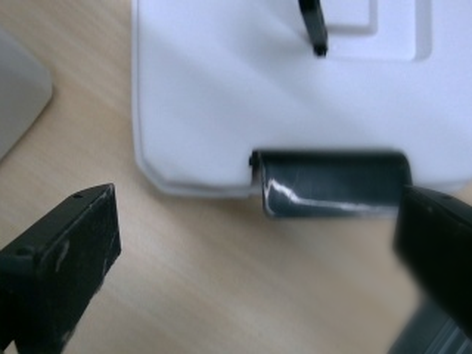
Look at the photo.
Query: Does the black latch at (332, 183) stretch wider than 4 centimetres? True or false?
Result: false
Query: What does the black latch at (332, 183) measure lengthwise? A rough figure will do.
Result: around 7 centimetres
